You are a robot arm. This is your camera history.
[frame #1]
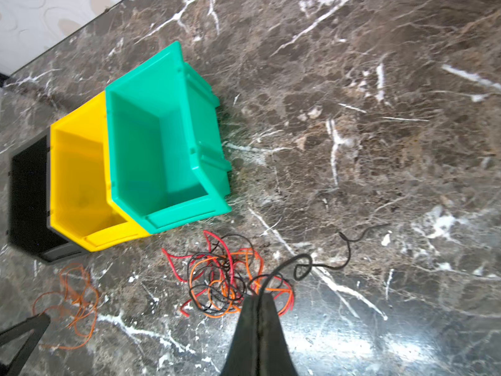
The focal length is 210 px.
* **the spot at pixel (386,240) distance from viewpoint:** 8 inches
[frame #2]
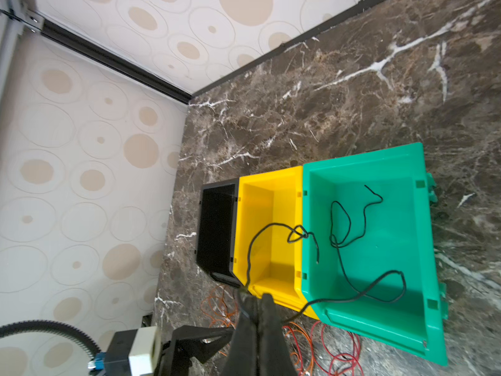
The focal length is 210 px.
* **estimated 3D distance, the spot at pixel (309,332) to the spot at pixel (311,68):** 16 inches
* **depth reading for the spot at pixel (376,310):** 9 inches
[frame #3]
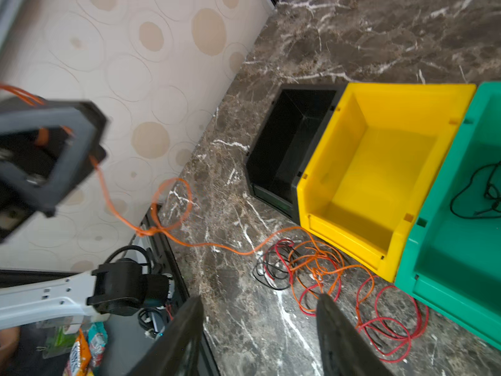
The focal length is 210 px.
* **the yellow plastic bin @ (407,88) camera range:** 8 inches
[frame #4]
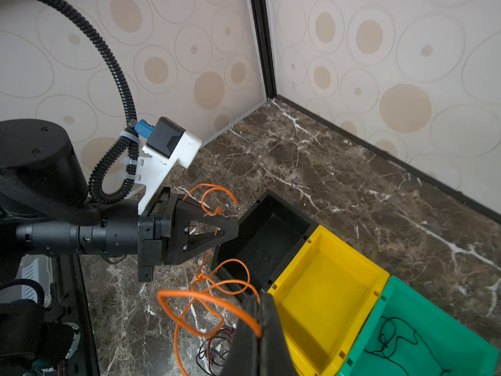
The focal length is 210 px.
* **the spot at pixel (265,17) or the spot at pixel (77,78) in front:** the spot at pixel (77,78)
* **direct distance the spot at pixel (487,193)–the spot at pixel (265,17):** 26 inches
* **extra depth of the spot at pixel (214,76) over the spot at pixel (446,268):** 11 inches
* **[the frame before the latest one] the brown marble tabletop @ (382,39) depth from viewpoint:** 13 inches
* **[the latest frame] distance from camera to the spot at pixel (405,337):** 12 inches
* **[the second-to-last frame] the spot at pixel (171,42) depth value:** 22 inches
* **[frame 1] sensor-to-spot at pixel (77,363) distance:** 14 inches
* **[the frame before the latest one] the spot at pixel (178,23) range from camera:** 22 inches
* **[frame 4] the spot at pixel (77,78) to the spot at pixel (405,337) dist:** 30 inches
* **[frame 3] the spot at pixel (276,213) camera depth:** 14 inches
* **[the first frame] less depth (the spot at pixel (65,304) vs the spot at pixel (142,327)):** the spot at pixel (142,327)
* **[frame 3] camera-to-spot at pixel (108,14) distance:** 19 inches
